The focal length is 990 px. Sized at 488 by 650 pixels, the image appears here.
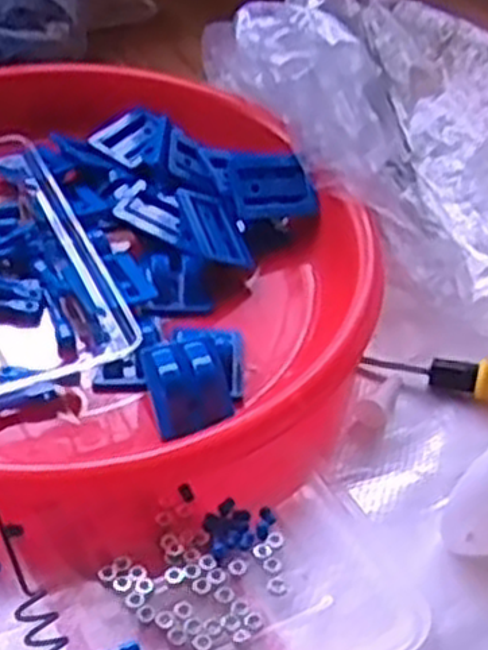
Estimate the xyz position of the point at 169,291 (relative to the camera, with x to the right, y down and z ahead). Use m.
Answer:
(-0.036, -0.016, 0.485)

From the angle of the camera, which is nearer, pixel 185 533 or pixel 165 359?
pixel 185 533

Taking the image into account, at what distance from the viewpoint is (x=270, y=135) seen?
1.814 ft

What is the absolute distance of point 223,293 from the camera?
0.52 metres

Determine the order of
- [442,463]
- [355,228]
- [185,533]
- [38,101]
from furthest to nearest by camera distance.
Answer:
[38,101] → [355,228] → [442,463] → [185,533]

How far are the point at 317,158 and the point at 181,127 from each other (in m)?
0.10

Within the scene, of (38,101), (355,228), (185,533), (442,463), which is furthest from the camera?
(38,101)

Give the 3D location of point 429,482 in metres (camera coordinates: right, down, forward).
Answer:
(0.080, 0.068, 0.426)

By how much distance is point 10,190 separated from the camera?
54.7 cm

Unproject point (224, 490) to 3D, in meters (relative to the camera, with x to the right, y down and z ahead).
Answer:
(-0.008, 0.067, 0.401)

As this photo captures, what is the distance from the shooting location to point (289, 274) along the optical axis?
512 millimetres

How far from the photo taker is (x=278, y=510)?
0.40 metres

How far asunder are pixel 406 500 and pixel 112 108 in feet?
0.97

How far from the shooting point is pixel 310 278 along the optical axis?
0.50 meters

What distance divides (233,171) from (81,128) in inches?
4.52

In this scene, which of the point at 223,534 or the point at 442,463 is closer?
the point at 223,534

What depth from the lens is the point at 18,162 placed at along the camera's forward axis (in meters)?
0.52

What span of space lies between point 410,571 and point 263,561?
0.06 m

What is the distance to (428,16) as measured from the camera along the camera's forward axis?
60.8 centimetres

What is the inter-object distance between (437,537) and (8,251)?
249 mm

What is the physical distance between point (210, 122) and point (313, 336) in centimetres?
16.6

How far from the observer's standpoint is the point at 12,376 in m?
0.44

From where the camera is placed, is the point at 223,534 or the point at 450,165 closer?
the point at 223,534
